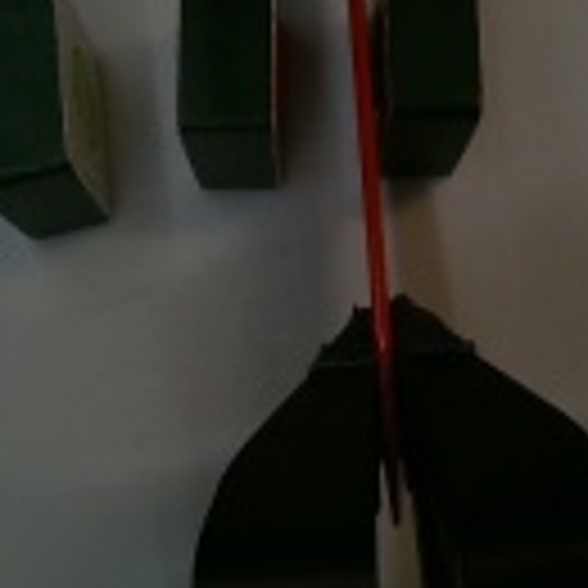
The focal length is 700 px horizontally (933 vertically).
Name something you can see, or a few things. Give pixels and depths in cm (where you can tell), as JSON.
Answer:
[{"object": "white board", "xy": [52, 463], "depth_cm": 17.7}, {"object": "red knife", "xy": [364, 79]}]

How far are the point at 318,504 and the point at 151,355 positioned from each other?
0.345 feet

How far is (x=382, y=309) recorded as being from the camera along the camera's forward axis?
12.2 cm

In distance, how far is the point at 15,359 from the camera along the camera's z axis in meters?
0.180

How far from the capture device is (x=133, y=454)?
0.580 feet

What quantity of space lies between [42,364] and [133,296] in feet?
0.082

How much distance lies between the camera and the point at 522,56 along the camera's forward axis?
0.183m

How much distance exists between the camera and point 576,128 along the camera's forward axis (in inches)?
7.10

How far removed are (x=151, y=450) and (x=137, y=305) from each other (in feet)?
0.089

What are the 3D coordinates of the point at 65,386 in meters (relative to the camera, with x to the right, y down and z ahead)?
(-0.056, 0.017, 0.179)

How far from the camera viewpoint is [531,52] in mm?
183

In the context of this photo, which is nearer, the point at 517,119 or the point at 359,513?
the point at 359,513

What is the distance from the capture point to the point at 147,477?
0.578 feet

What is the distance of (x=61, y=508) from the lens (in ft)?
0.579

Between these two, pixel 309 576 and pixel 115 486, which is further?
pixel 115 486

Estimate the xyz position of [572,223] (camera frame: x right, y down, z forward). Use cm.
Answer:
(7.4, -1.4, 17.8)

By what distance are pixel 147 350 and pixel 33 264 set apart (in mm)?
33
